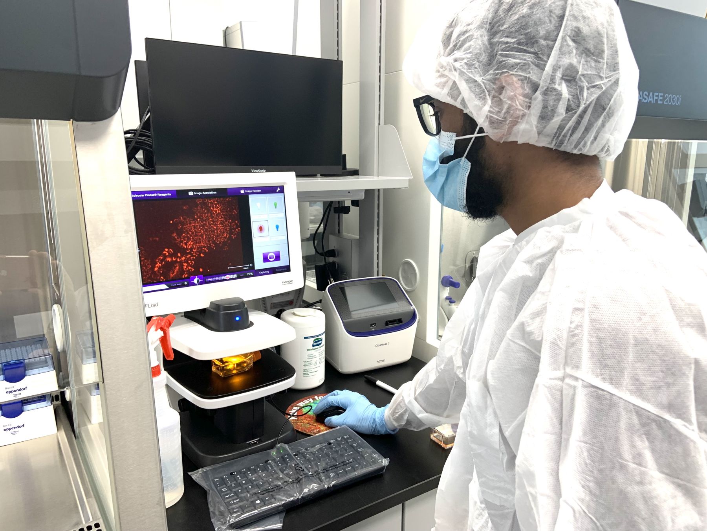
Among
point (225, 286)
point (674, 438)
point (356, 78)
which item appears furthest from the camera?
point (356, 78)

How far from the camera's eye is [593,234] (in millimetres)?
688

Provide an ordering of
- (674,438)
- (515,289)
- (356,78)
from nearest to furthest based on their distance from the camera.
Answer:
1. (674,438)
2. (515,289)
3. (356,78)

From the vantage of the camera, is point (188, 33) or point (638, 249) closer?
point (638, 249)

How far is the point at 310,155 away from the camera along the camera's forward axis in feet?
4.75

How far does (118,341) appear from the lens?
439 millimetres

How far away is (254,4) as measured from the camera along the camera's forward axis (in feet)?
6.42

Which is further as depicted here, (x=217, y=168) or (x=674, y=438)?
(x=217, y=168)

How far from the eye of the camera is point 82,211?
16.7 inches

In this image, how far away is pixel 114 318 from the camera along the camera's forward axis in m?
0.44

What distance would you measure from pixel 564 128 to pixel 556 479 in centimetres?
53

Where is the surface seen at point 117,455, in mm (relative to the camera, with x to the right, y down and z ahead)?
(-228, 183, 459)

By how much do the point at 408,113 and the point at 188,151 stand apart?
2.34ft

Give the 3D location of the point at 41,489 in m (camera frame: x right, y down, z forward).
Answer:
(-0.49, 0.35, 0.74)

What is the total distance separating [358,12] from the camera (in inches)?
64.1

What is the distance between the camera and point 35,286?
1075 mm

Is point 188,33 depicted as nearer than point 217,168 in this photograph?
No

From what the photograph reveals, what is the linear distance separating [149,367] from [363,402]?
76cm

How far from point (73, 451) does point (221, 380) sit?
289 millimetres

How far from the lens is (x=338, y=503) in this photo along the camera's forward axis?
2.91ft

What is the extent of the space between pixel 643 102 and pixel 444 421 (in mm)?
840

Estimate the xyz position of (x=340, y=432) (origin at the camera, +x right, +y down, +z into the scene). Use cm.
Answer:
(-3, 37, 107)

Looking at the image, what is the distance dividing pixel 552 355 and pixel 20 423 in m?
0.94
